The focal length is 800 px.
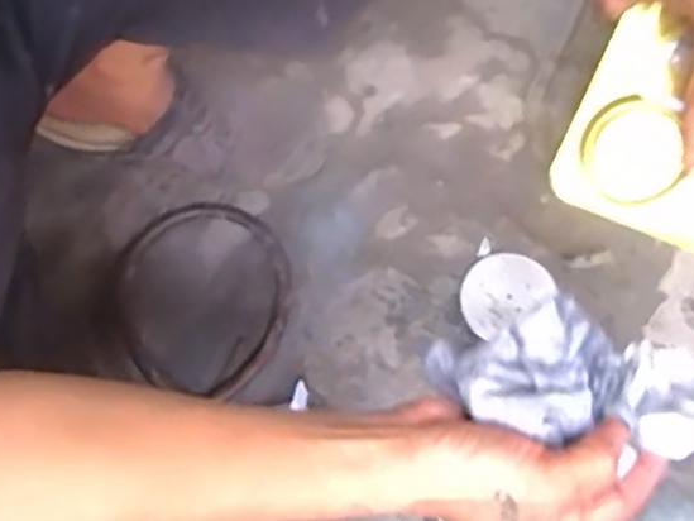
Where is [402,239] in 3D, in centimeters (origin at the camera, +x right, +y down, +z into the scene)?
(4.8, -1.8, 69.2)

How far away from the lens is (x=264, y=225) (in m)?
0.714

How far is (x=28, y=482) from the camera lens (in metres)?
0.330

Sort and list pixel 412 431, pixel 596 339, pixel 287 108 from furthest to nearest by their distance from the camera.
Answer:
pixel 287 108
pixel 596 339
pixel 412 431

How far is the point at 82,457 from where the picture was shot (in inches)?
13.48

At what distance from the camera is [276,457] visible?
0.370m

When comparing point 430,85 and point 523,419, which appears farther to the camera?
point 430,85

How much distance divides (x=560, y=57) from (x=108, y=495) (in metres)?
0.589

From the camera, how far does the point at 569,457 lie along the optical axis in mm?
384

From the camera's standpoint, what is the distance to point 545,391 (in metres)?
0.408

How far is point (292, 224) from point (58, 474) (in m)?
0.406

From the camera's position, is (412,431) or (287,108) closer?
(412,431)

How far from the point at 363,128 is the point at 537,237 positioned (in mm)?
188

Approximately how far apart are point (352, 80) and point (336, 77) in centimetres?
1.4

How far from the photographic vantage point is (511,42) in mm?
765

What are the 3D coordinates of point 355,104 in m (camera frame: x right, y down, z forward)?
(0.008, -0.143, 0.738)

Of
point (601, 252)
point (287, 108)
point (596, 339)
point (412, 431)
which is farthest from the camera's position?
point (287, 108)

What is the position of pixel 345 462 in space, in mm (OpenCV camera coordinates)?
(-1, 94, 376)

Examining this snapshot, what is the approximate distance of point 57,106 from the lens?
62.0 cm

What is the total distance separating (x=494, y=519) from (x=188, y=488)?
0.145 metres

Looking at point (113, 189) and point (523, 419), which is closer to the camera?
point (523, 419)

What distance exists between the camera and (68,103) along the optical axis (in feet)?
2.036

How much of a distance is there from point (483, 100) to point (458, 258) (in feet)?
0.540
